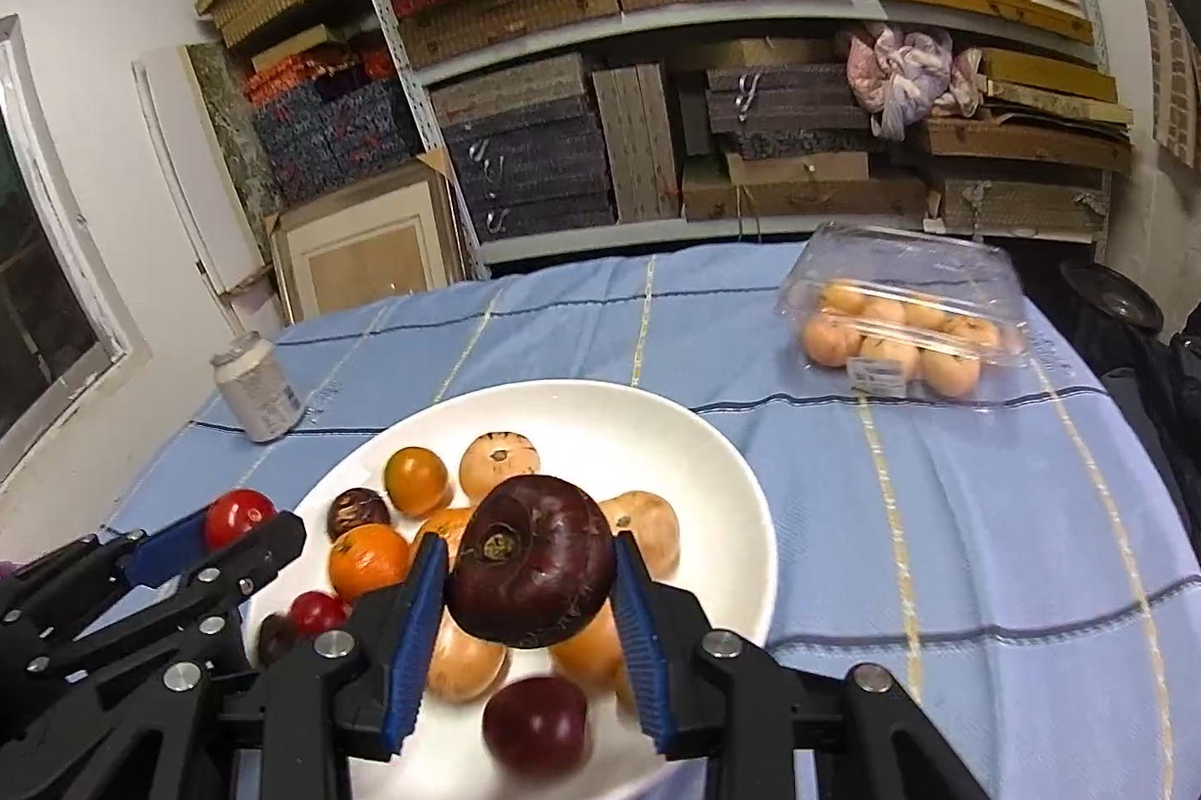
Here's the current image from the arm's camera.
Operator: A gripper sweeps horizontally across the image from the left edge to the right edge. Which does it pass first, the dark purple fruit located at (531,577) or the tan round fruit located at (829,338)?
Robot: The dark purple fruit
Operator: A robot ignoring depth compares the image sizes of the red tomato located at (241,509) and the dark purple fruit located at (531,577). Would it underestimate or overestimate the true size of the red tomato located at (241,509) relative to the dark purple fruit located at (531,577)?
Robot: Underestimate
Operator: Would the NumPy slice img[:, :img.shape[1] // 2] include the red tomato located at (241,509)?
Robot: Yes
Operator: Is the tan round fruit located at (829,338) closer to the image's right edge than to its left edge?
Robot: Yes
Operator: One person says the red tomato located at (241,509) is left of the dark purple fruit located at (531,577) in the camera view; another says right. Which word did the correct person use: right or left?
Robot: Left
